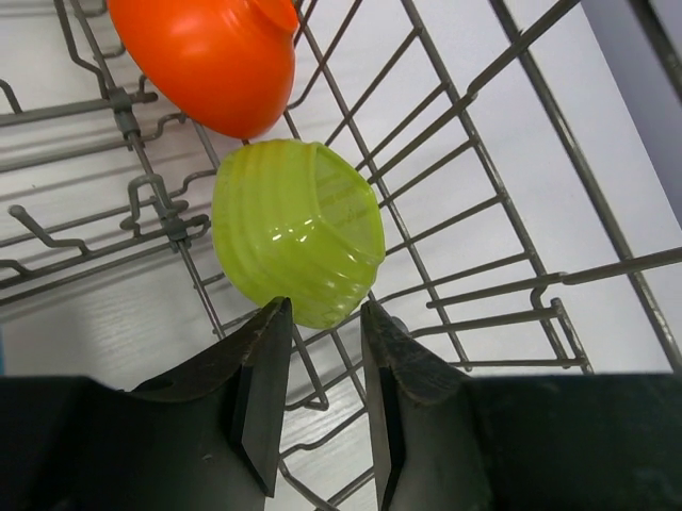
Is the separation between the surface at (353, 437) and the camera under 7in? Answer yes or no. no
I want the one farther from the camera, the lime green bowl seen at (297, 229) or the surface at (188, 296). Looking at the lime green bowl seen at (297, 229) and the surface at (188, 296), the one further back is the surface at (188, 296).
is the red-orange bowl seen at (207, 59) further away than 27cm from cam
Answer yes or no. no
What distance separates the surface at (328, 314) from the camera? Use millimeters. The surface at (328, 314) lies at roughly 216mm from the camera.
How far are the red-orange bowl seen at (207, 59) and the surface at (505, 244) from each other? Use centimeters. Measured in 3D, the distance from the red-orange bowl seen at (207, 59) to the surface at (505, 244) is 32.4cm.
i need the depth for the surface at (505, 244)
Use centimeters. The range from the camera to the surface at (505, 244) is 41.4cm.
